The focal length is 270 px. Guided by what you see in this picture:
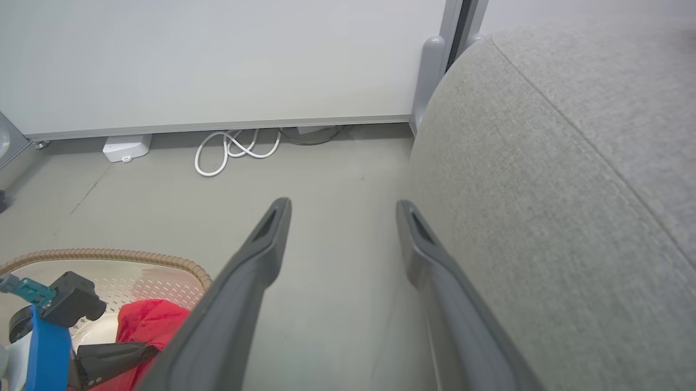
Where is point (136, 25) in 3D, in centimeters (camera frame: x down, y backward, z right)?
(-28.3, -42.7, -35.0)

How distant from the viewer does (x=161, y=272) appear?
0.967ft

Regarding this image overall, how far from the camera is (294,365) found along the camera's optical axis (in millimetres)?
345

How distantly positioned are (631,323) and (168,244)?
1.860 ft

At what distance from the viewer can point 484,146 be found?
0.178 m

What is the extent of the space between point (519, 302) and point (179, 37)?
0.586m

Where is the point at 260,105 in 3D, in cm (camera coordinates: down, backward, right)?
(-18.5, -55.2, -17.6)

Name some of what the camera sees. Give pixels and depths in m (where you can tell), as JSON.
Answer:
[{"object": "small white box", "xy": [125, 147], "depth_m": 0.607}, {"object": "white wall panel", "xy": [217, 54], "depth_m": 0.471}, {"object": "coiled white cable", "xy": [233, 149]}]

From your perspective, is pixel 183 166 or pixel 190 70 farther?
pixel 183 166

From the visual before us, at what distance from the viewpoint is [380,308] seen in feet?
1.285

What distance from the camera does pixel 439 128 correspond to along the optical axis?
0.250 metres

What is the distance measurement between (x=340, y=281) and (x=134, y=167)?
55.2 centimetres

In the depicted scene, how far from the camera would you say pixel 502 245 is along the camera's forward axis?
147 mm

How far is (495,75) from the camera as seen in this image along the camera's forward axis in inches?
7.65

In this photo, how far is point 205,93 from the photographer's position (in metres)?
0.527

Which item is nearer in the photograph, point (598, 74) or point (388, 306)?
point (598, 74)

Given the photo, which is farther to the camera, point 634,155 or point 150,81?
point 150,81

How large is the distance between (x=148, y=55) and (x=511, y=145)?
592 millimetres
